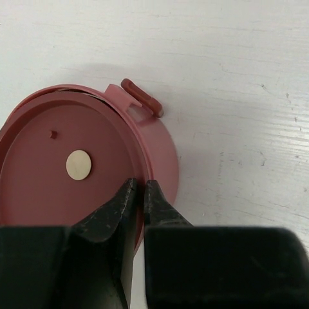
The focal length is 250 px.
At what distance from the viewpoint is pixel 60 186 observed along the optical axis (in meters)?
0.183

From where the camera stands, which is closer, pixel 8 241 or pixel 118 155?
pixel 8 241

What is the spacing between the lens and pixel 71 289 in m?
0.042

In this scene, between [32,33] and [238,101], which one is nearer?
[238,101]

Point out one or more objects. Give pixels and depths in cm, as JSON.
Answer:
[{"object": "lid", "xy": [34, 186], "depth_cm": 19.2}, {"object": "red bowl", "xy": [169, 164], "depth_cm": 20.4}]

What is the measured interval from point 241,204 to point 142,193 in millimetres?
95

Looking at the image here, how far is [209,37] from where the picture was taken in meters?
0.204

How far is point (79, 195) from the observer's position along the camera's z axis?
0.177m

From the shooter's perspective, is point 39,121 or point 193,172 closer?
point 39,121

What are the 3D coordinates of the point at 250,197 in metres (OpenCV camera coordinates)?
(0.077, 0.034, 0.203)

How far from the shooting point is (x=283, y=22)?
18.5 cm

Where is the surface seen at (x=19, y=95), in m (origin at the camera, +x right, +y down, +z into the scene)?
(-0.151, -0.066, 0.280)

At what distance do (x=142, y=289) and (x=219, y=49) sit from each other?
0.229m

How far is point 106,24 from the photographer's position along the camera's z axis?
0.235 metres

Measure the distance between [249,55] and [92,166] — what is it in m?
0.145

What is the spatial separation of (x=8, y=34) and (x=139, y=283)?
30.2 centimetres

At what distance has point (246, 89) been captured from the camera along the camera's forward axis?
0.648ft

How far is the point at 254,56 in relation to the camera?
0.194 m
